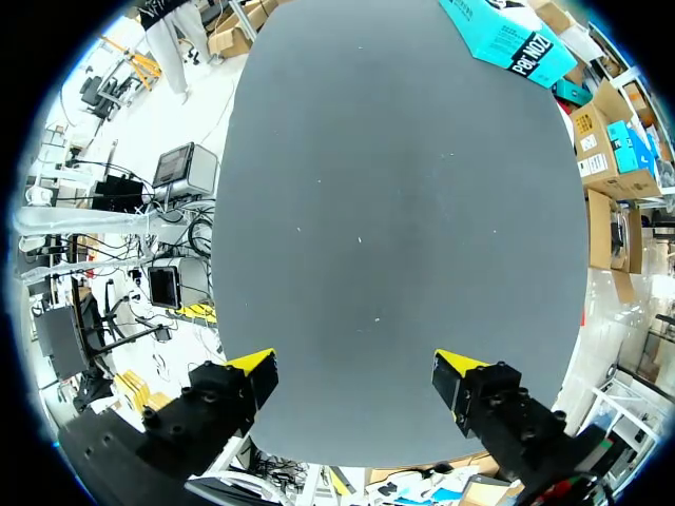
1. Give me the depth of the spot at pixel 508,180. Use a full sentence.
In camera coordinates, the spot at pixel 508,180 has a depth of 257 millimeters.
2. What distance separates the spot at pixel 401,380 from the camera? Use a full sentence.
The distance from the camera to the spot at pixel 401,380 is 291 millimeters.
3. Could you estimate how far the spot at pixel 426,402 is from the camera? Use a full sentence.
The z-distance from the camera to the spot at pixel 426,402 is 292 millimeters.
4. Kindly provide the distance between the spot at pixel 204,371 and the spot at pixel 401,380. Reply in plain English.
Straight-line distance, the spot at pixel 204,371 to the spot at pixel 401,380: 286 millimeters.
